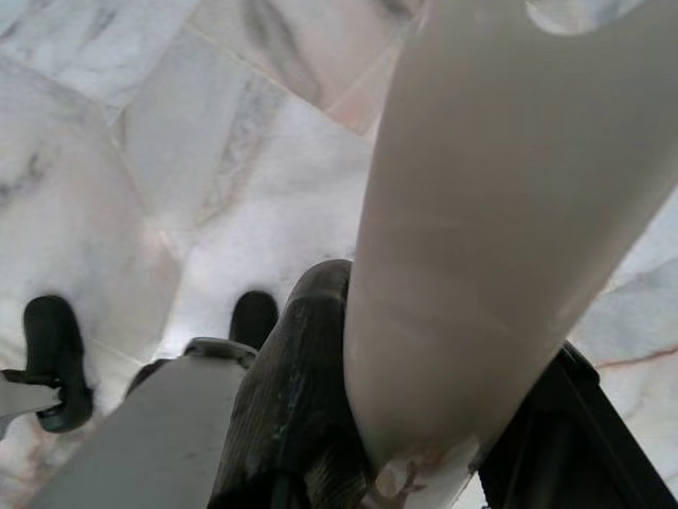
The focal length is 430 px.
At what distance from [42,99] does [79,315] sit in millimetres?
322

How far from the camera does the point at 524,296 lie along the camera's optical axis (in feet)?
0.33

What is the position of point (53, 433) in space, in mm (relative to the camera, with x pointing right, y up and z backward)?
(-449, -285, -676)

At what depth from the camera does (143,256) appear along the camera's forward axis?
647 millimetres

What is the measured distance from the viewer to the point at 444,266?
90mm

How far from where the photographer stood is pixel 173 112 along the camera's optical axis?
63.9 centimetres

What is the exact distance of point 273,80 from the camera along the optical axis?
0.65 m

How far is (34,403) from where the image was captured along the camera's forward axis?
1.961 ft

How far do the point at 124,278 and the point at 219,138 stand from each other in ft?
0.83

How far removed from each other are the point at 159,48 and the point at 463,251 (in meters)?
0.69

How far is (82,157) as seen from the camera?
632 mm

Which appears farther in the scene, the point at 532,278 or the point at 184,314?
the point at 184,314

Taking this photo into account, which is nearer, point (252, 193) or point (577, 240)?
point (577, 240)

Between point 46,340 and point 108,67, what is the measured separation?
0.41 metres

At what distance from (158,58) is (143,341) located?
16.63 inches

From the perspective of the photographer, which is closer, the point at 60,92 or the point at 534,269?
the point at 534,269

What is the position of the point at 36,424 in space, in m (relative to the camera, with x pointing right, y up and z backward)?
(-0.474, -0.270, -0.673)

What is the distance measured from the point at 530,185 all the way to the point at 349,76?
583mm

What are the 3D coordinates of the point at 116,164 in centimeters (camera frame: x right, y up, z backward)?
(-33.1, 12.8, -63.5)

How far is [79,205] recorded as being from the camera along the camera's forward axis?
25.15 inches

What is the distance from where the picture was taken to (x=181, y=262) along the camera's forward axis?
2.140 feet
